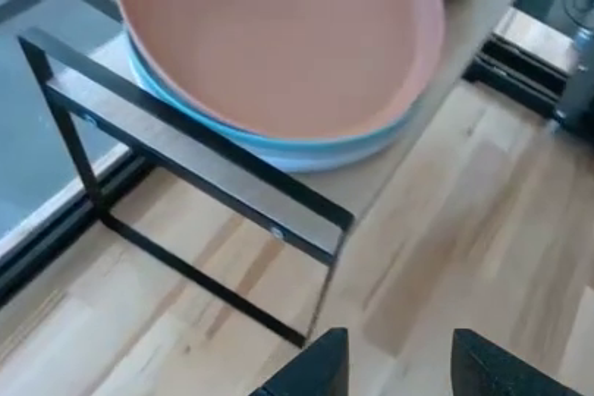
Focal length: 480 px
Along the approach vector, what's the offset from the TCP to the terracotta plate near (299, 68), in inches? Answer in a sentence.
The forward distance from the fingertips along the tool axis to the terracotta plate near (299, 68) is 7.9in.

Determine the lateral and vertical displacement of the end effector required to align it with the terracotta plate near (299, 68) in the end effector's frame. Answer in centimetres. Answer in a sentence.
The in-plane displacement from the gripper axis to the terracotta plate near (299, 68) amounts to 4.8cm left and 7.1cm up.

